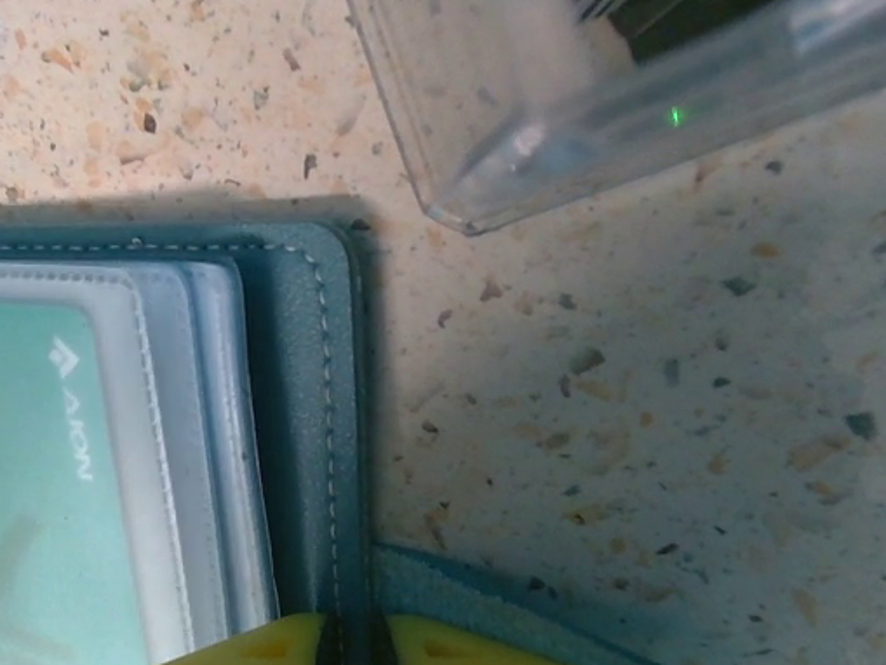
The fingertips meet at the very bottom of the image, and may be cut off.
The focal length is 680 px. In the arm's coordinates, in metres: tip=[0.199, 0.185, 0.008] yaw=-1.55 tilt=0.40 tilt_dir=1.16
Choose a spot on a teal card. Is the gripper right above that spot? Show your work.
Teal card: pixel (0, 481)
Spot straight below the gripper: (355, 644)
Error right in the image: about -0.048 m
Error up in the image: about 0.021 m
Image right, in the arm's axes = (cos(yaw), sin(yaw)) = (cos(-1.55), sin(-1.55)) = (0.021, -1.000)
Image up, in the arm's axes = (-sin(yaw), cos(yaw)) = (1.000, 0.021)
Move = error right * image right + error up * image up = -0.048 * (0.021, -1.000) + 0.021 * (1.000, 0.021) = (0.020, 0.048) m
Goal = tip + move = (0.199, 0.185) + (0.020, 0.048) = (0.219, 0.233) m
Length of the move = sqrt(0.020^2 + 0.048^2) = 0.052 m
Lined up (within 0.02 m)? 0.052 >= 0.02, so no
